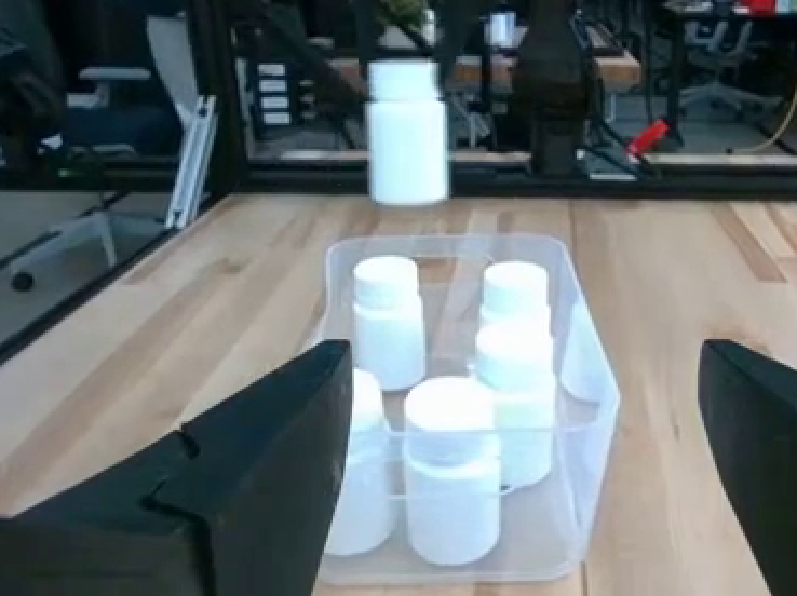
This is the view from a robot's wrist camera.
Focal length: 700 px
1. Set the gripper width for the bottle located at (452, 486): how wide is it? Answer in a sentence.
Measured across, the bottle located at (452, 486) comes to 3.4 cm.
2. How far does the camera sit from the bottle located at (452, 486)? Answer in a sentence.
The z-distance from the camera to the bottle located at (452, 486) is 25.6 cm.
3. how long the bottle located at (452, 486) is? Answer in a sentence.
The longest measurement of the bottle located at (452, 486) is around 7.3 cm.
